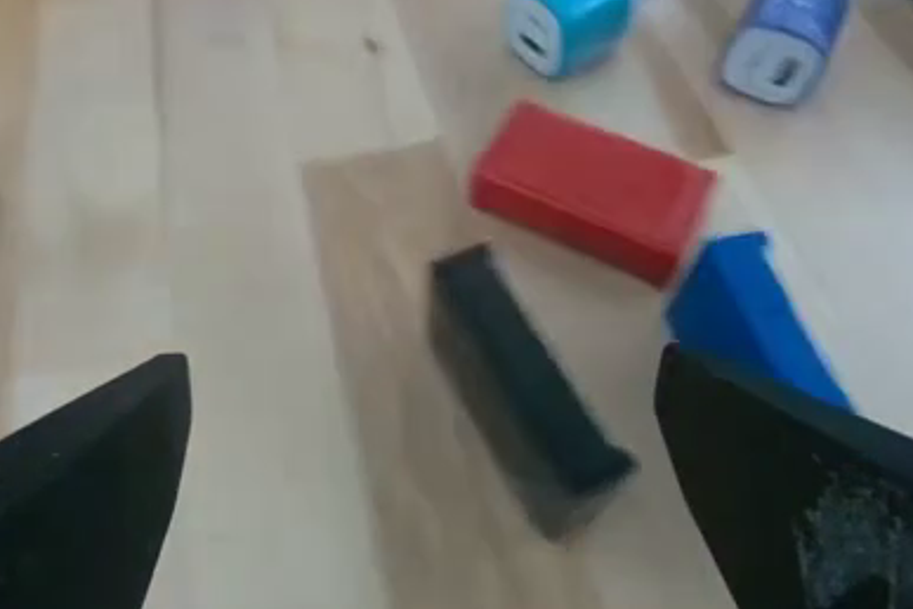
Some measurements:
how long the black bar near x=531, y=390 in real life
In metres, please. 0.060 m
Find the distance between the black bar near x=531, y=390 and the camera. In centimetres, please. 15.9 cm
